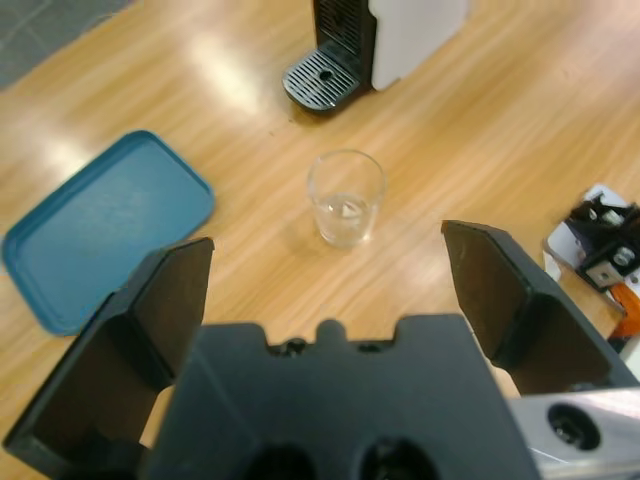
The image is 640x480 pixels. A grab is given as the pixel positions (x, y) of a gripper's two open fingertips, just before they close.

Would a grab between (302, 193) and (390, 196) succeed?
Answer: Yes

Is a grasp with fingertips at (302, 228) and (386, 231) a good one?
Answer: No

